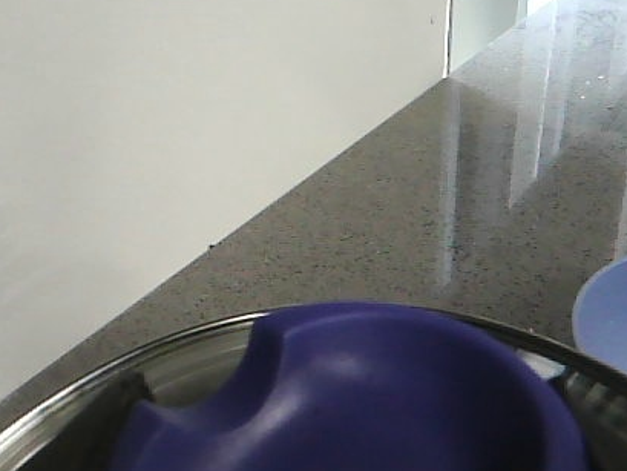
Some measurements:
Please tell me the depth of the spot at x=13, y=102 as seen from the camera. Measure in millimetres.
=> 353 millimetres.
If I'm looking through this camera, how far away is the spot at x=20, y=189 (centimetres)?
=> 36.9 centimetres.
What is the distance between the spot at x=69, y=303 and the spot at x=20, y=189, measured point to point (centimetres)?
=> 7.5 centimetres.
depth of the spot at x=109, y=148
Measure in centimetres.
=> 40.8 centimetres.
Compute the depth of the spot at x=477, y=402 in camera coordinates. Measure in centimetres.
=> 9.6 centimetres.
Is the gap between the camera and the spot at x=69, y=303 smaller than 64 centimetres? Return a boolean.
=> True
